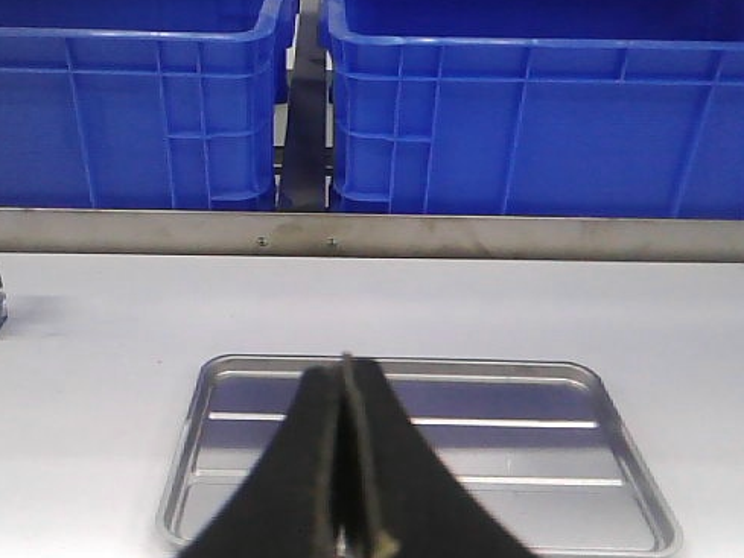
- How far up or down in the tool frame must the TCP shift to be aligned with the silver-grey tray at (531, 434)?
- 18.4 cm down
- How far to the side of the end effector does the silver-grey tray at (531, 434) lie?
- 10.5 cm right
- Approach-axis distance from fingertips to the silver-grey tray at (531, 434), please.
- 24.4 cm
